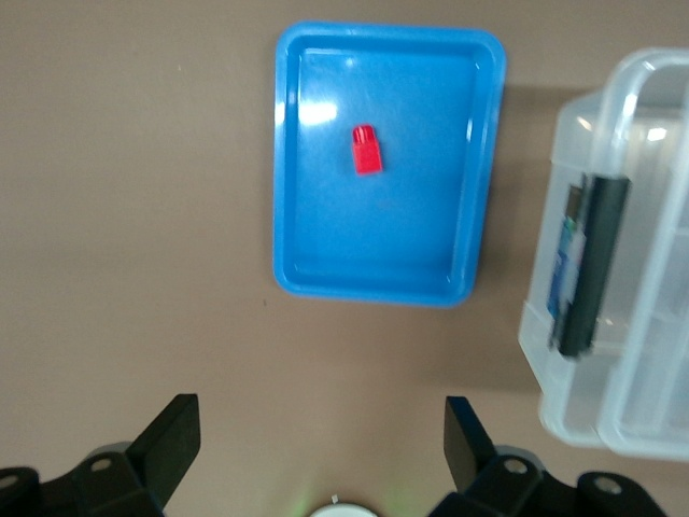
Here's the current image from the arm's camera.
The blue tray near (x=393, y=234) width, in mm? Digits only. 264
